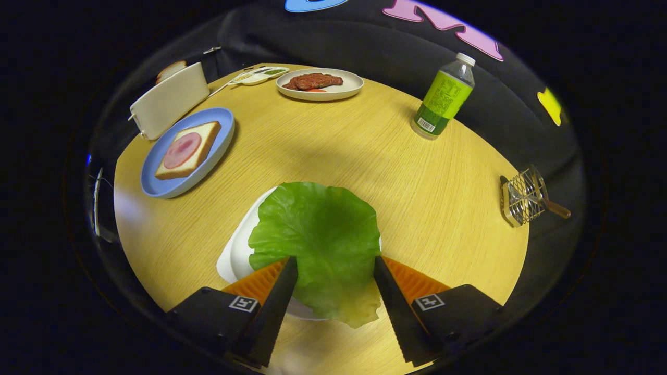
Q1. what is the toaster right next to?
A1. The blue plate

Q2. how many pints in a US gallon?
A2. There are 8 pints in a US gallon.

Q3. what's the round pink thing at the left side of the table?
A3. A slice of ham

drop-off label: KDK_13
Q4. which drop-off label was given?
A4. The drop-off label is KDK_13.

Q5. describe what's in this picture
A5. A gripper is over a big green leaf on a wooden table, with plates of food, a toaster, a bottle and a wire utensil around it.

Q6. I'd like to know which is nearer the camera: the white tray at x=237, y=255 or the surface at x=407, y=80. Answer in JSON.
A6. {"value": "white tray at x=237, y=255"}

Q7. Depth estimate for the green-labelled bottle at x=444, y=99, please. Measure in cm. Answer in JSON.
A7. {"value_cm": 18.6}

